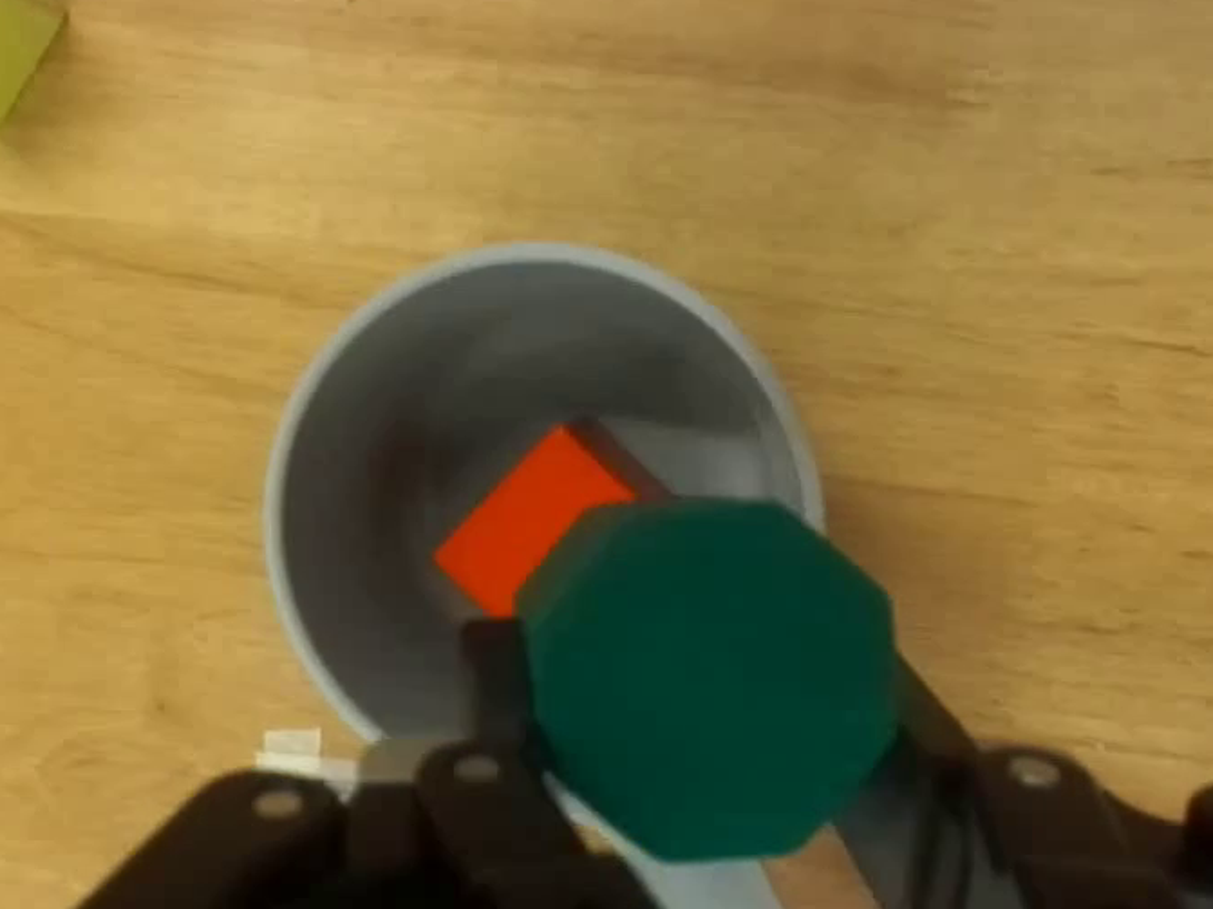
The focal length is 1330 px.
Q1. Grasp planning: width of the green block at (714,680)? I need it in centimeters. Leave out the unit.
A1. 4.1

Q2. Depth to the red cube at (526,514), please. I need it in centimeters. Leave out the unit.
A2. 22.4

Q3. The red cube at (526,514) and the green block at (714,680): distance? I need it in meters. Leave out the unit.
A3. 0.082

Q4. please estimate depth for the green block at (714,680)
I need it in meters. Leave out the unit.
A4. 0.146

